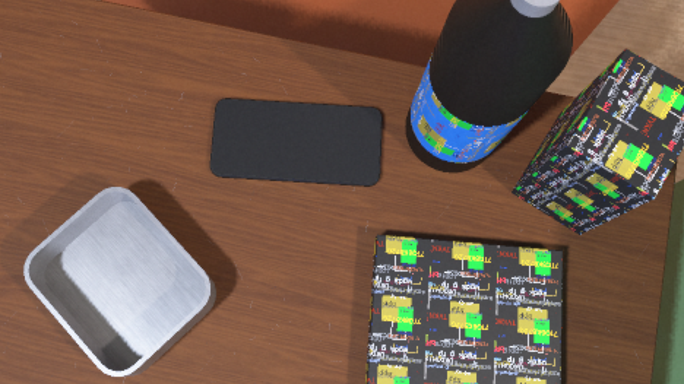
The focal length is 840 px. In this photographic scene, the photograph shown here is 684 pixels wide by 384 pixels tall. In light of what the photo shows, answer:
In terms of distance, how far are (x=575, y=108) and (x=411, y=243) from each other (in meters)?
0.183

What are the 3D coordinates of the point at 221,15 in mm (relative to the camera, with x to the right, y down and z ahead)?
(-216, -317, 1482)

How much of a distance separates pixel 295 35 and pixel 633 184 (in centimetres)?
96.7

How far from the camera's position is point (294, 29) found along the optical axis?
1481 millimetres

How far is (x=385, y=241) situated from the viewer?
0.758m

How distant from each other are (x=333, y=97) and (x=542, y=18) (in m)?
0.318

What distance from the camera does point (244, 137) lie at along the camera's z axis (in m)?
0.791

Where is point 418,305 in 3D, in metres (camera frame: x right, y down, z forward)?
(0.067, 0.100, 0.748)

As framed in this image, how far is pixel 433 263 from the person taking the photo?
29.76 inches

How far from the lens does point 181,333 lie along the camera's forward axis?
2.433 feet

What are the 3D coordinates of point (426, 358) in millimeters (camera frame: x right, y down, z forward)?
(73, 144, 739)

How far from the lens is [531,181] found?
2.439 feet

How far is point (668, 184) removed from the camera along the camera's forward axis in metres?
0.810

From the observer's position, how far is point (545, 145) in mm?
766

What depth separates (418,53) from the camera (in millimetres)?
1473
